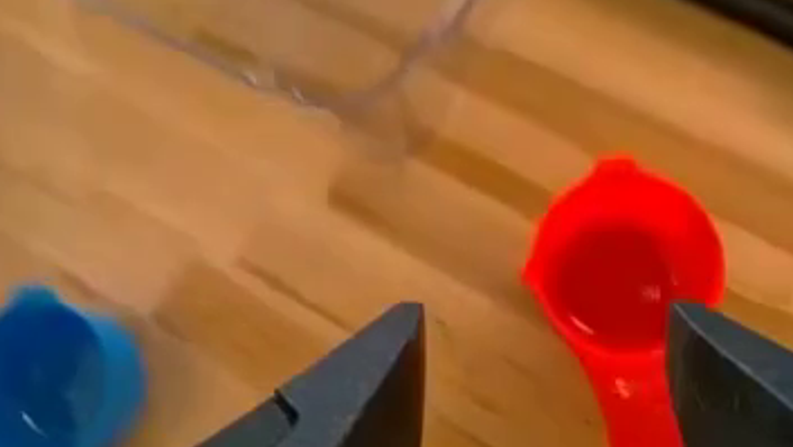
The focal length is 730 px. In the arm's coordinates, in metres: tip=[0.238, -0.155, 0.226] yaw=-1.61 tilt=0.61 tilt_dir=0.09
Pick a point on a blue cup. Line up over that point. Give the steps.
Blue cup: at (39, 394)
Spot straight below the gripper: (552, 369)
Gap right in the picture ≈ -0.245 m
Gap up in the picture ≈ -0.014 m
Picture right, in the arm's axes = (cos(yaw), sin(yaw)) = (cos(-1.61), sin(-1.61)) = (-0.039, -0.999)
Picture up, in the arm's axes = (-sin(yaw), cos(yaw)) = (0.999, -0.039)
Move = gap right × picture right + gap up × picture up = -0.245 × (-0.039, -0.999) + (-0.014) × (0.999, -0.039) = (-0.004, 0.245) m
Goal = tip + move = (0.238, -0.155) + (-0.004, 0.245) = (0.234, 0.090) m
Distance to move = √((-0.004)² + 0.245²) = 0.245 m
Lined up already (within 0.02 m)? 0.245 ≥ 0.02, so no
